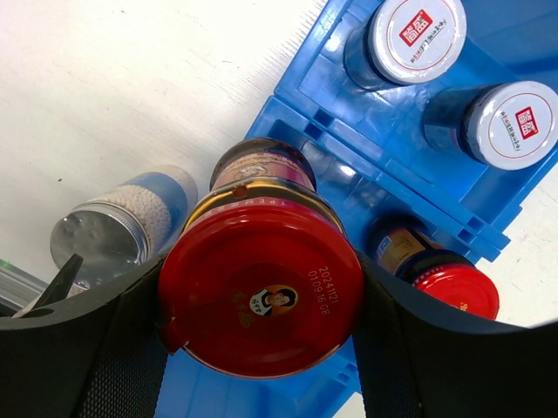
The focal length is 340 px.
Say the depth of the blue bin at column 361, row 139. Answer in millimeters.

226mm

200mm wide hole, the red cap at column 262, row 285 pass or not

yes

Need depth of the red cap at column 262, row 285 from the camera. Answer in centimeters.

10.4cm

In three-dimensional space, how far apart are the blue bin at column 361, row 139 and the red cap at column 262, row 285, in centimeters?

15.4cm

